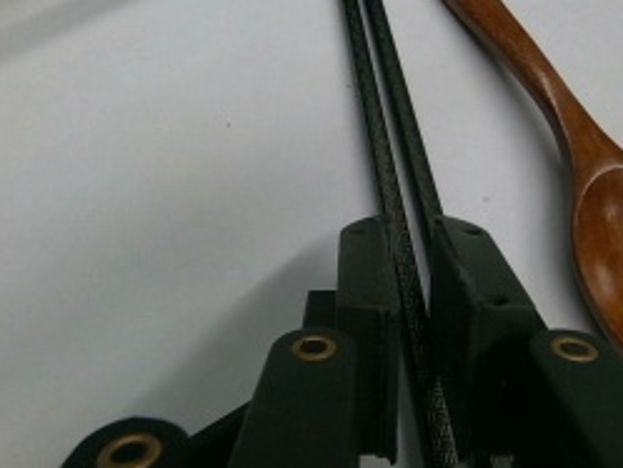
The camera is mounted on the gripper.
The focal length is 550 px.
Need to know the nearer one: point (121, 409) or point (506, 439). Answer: point (506, 439)
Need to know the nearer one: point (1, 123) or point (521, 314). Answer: point (521, 314)
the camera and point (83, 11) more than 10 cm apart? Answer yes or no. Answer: yes
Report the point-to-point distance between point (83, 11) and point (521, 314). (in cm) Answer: 13.4 cm
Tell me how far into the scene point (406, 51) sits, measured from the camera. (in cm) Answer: 14.8 cm
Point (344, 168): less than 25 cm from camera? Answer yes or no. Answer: yes
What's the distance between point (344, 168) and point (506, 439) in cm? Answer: 7.5 cm
